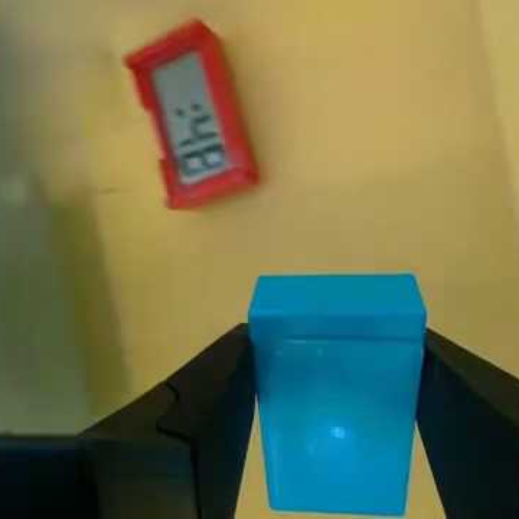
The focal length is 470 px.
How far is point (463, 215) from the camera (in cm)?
16.1
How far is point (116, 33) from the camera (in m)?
0.194
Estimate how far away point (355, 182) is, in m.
0.170
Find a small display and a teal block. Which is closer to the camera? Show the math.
Small display: at (193, 111), depth ≈ 17.5 cm
Teal block: at (336, 382), depth ≈ 9.6 cm
Depths: 9.6 < 17.5
Closer to the camera: teal block
